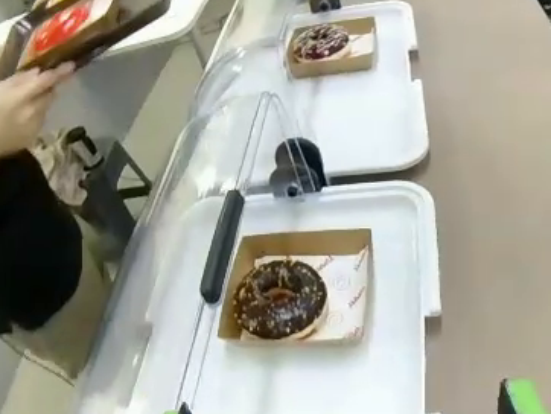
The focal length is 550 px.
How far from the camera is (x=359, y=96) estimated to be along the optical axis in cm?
78.2

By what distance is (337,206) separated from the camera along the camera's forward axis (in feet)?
2.042

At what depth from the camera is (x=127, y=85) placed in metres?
3.078

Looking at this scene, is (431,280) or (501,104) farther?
(501,104)

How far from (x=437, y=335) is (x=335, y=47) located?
0.523 meters

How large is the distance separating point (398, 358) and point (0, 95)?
1.600 ft

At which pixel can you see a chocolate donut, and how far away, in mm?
[279,296], 535 mm

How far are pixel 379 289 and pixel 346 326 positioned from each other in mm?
52

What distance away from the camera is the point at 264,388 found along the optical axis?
49.2 cm

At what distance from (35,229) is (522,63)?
2.468ft

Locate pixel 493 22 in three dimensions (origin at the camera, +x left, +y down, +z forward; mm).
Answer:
(-370, -323, 863)

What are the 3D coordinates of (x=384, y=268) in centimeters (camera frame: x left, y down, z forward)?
(-11.1, 6.2, 55.2)

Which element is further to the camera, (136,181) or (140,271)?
(136,181)

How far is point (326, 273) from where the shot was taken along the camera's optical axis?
56.9 centimetres

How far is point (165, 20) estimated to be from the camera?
125.9cm

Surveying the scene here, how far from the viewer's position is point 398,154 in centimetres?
66.6

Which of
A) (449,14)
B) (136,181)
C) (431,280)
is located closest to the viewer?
(431,280)

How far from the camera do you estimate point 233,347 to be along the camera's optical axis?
21.07 inches
